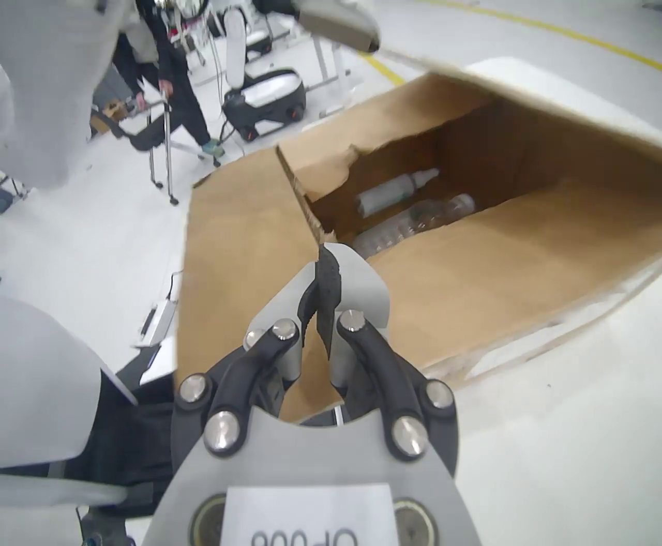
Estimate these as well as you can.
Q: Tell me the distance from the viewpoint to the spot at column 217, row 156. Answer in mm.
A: Depth: 2039 mm.
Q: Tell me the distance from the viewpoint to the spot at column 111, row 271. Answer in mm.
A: Depth: 1706 mm.
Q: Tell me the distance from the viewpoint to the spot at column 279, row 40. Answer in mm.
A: Depth: 3811 mm.
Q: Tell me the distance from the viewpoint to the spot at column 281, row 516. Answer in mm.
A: Depth: 44 mm.
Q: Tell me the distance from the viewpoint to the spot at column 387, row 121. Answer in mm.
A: Depth: 261 mm.
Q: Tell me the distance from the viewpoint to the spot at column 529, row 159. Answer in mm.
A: Depth: 258 mm.
